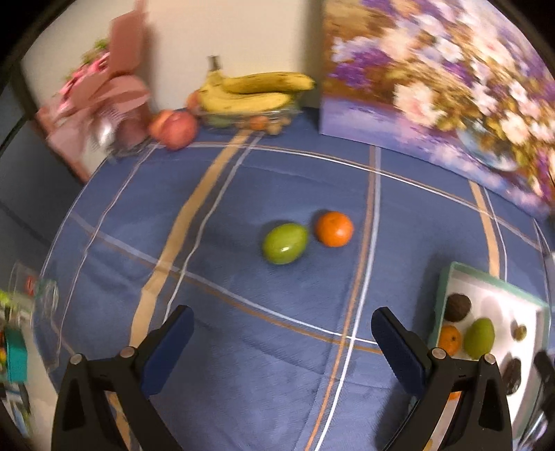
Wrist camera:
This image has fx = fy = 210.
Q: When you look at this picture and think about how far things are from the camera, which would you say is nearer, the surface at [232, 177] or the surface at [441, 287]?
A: The surface at [441, 287].
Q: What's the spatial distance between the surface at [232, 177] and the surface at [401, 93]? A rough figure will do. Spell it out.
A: Two hundred eighty-seven millimetres.
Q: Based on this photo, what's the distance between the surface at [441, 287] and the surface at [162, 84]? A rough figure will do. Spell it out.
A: Six hundred eighty-eight millimetres.
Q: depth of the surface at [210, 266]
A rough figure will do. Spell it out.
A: Two hundred thirty-three millimetres.
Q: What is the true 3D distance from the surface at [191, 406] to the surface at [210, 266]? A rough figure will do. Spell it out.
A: One hundred sixty-three millimetres.
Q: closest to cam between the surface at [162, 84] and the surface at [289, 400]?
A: The surface at [289, 400].
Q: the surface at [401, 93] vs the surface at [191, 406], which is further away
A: The surface at [401, 93].
